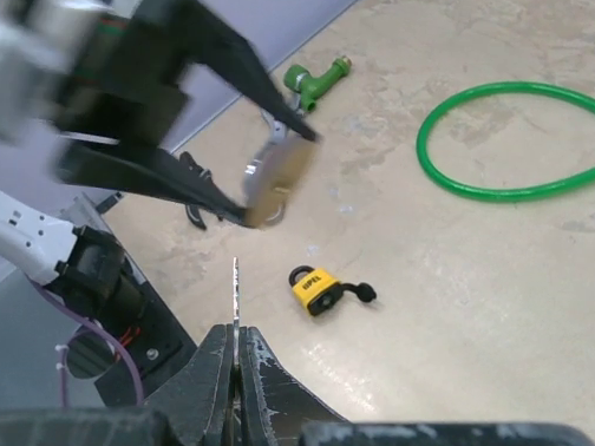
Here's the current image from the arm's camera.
deeper object, pixel (x=80, y=123) vs pixel (x=456, y=113): pixel (x=456, y=113)
depth to pixel (x=380, y=257) (m): 0.59
pixel (x=54, y=387) range from camera (m): 0.62
